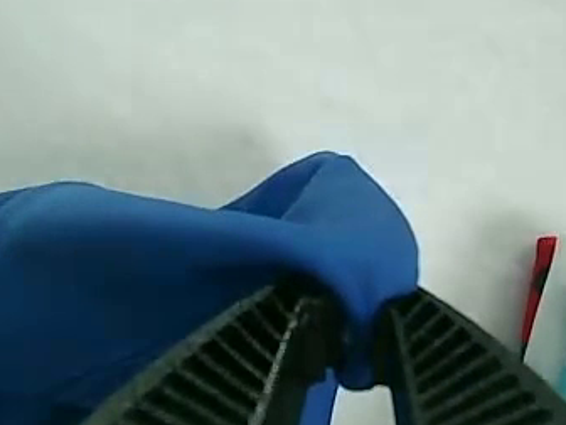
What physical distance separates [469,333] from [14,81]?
7.36 inches

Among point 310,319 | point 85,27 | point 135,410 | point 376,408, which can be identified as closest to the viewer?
point 135,410

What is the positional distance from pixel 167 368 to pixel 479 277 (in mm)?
145

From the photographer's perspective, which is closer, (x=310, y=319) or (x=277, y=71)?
(x=310, y=319)

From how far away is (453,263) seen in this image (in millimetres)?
232

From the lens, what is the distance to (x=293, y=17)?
0.256 meters

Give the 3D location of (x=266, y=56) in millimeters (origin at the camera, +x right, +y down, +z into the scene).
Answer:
(-5, -51, 252)

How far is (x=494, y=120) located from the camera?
0.803 ft

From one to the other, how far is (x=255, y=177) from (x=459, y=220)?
0.065 meters

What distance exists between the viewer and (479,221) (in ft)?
0.772

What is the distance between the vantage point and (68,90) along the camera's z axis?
24.9cm

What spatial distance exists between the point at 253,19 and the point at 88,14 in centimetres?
5.3

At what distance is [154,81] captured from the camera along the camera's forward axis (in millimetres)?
250

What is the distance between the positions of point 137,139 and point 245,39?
1.89 inches

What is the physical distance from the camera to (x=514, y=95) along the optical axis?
247 millimetres

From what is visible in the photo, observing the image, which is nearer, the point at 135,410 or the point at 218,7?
the point at 135,410

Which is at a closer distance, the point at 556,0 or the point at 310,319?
the point at 310,319

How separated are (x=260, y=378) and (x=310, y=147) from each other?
0.145 metres

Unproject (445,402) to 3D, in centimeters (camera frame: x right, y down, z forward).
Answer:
(2.1, 2.4, 9.7)

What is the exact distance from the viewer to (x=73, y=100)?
0.248m

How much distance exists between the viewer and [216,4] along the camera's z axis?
257 mm

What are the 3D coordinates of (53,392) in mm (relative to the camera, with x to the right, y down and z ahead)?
(-57, 45, 205)

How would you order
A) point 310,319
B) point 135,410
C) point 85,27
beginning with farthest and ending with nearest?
point 85,27
point 310,319
point 135,410
